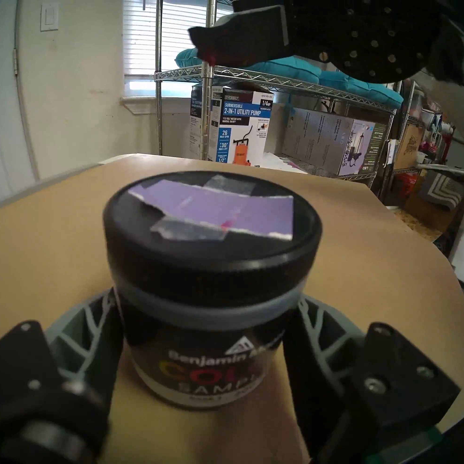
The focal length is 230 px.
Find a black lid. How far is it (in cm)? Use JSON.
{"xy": [241, 269], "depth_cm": 5.4}
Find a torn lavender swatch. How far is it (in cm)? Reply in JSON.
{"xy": [266, 216], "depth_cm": 7.5}
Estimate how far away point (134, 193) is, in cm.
8.4
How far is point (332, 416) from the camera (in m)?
0.051
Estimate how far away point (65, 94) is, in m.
0.787
